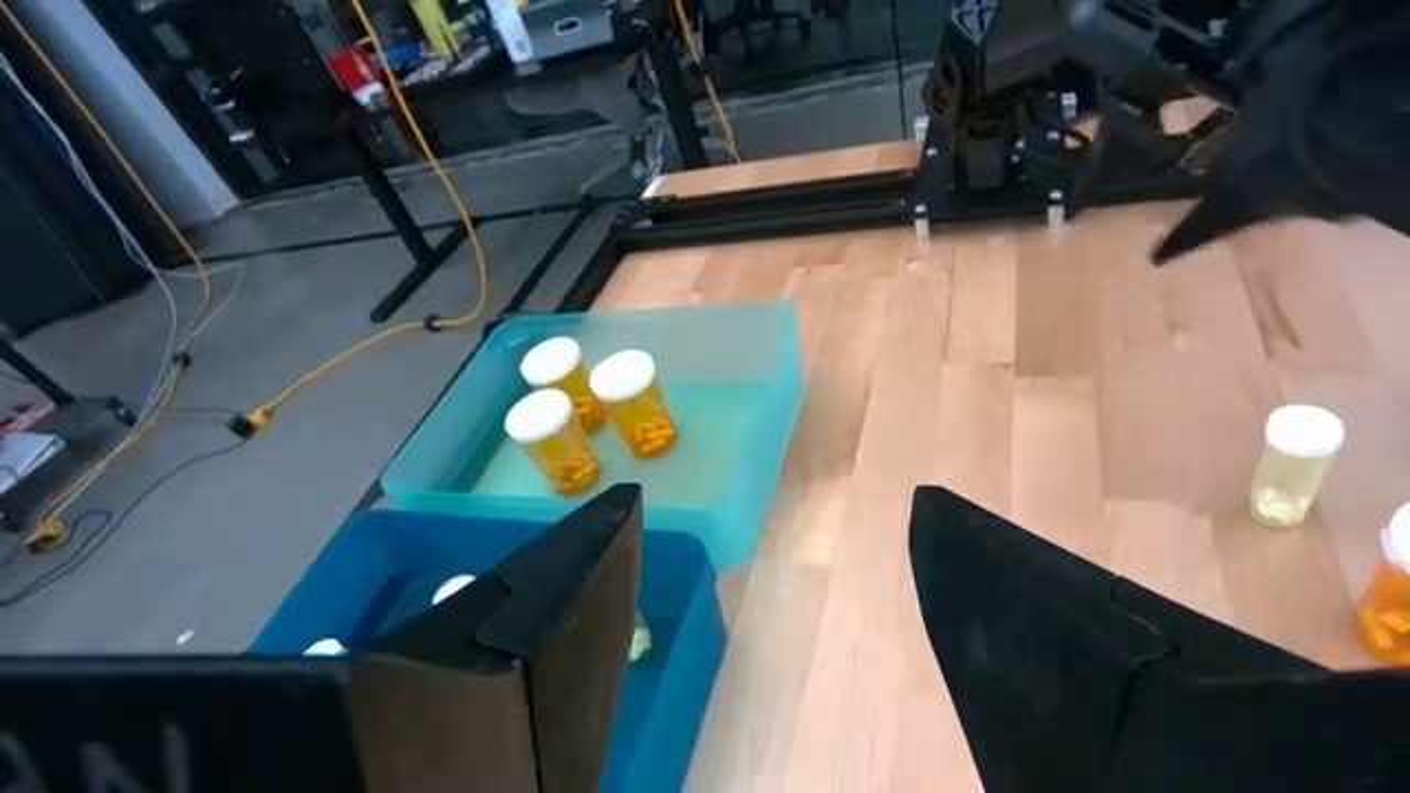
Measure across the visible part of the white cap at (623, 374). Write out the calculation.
Real size ≈ 4.6 cm
Endpoints: (592, 390), (653, 360)
Size in the image = √((653 − 592)² + (390 − 360)²) = 68 px
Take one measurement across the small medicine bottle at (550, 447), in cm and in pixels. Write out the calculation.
Real size ≈ 3.9 cm
Endpoints: (533, 462), (577, 426)
Size in the image = √((577 − 533)² + (462 − 426)²) = 57 px
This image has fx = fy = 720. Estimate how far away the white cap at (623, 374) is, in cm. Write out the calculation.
Distance from the camera = focal length × real size ÷ size in the image = 720 × 4.6 ÷ 68 = 48.7 cm
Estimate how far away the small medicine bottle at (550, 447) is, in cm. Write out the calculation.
Distance from the camera = focal length × real size ÷ size in the image = 720 × 3.9 ÷ 57 = 49.3 cm
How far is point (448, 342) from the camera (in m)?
2.614
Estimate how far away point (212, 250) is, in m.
4.319
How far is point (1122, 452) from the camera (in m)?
0.405
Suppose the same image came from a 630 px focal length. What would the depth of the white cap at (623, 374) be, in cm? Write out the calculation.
Distance from the camera = focal length × real size ÷ size in the image = 630 × 4.6 ÷ 68 = 42.6 cm
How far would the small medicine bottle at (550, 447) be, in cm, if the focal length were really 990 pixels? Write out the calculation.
Distance from the camera = focal length × real size ÷ size in the image = 990 × 3.9 ÷ 57 = 67.7 cm
